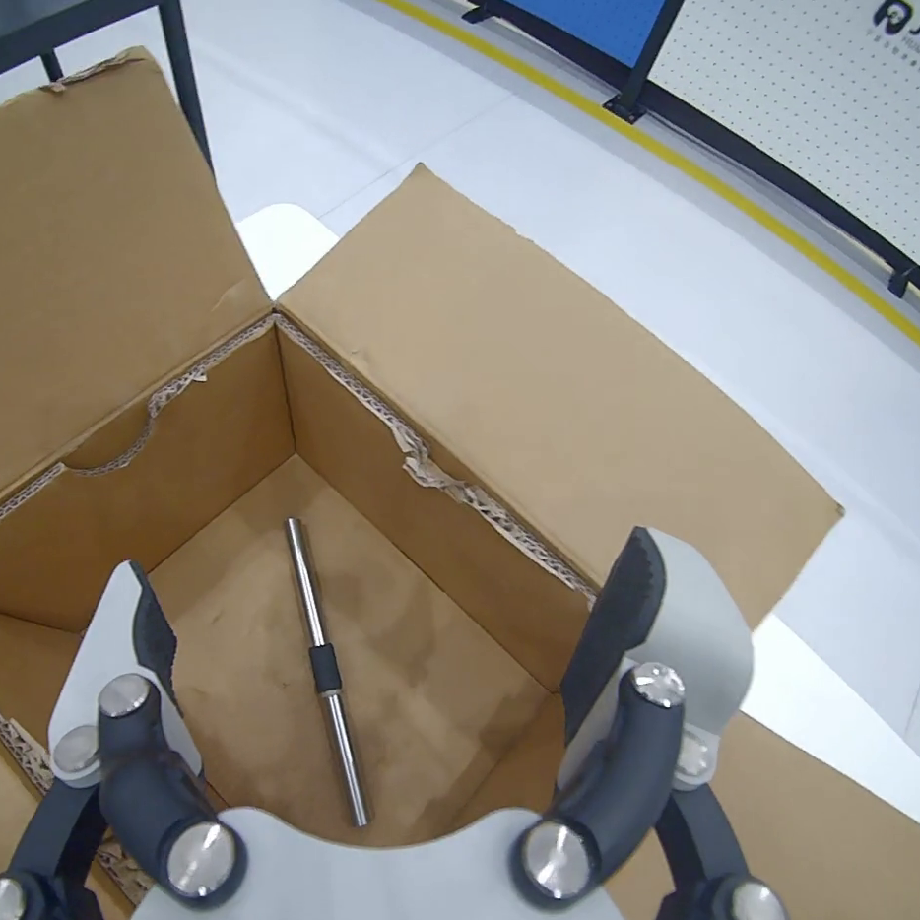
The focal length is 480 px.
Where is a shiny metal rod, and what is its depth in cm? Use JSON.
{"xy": [324, 667], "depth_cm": 33.2}
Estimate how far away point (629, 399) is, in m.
0.25
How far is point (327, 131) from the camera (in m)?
1.39
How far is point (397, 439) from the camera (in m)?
0.26
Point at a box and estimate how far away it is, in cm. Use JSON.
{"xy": [44, 367], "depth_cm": 21.2}
